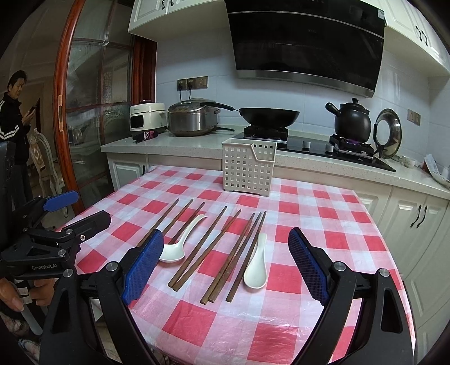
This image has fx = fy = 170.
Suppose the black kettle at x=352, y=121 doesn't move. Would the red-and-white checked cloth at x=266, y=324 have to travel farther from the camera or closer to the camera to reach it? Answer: Farther
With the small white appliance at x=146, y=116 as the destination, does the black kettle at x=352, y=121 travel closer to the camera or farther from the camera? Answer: Farther
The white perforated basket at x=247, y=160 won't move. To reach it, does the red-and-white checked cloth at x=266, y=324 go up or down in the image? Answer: Up
